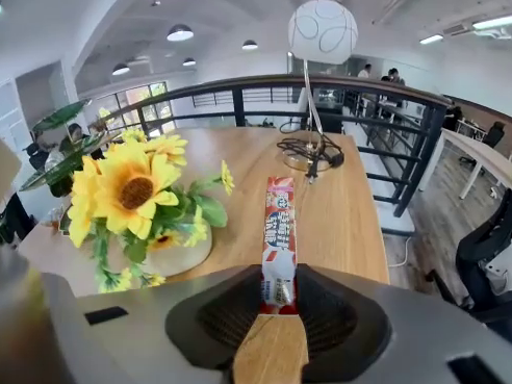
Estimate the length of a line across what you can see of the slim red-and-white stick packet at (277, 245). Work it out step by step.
True size ~ 2.4 cm
Endpoints: (263, 245), (296, 245)
Size in the image = 296 - 263 = 33 px
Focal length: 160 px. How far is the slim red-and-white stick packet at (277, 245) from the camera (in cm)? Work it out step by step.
Depth = focal length * true size / size in the image = 160 * 2.4 / 33 = 11.6 cm
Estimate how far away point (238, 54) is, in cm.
431.1
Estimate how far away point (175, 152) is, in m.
0.151
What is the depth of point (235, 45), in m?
4.065
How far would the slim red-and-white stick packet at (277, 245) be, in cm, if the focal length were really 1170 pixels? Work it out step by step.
Depth = focal length * true size / size in the image = 1170 * 2.4 / 33 = 85.1 cm
